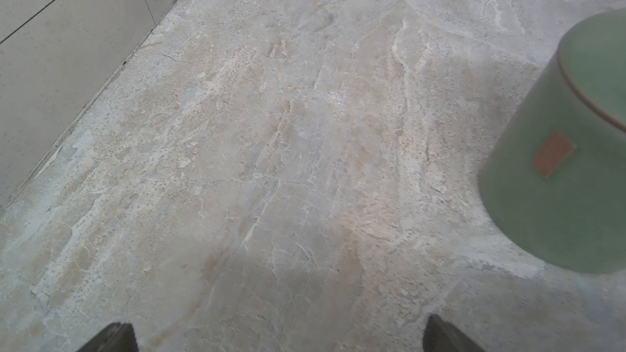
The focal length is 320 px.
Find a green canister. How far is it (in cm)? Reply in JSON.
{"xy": [612, 174], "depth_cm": 10.9}
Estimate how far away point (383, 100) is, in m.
0.23
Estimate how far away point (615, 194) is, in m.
0.11
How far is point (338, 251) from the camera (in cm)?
16.9
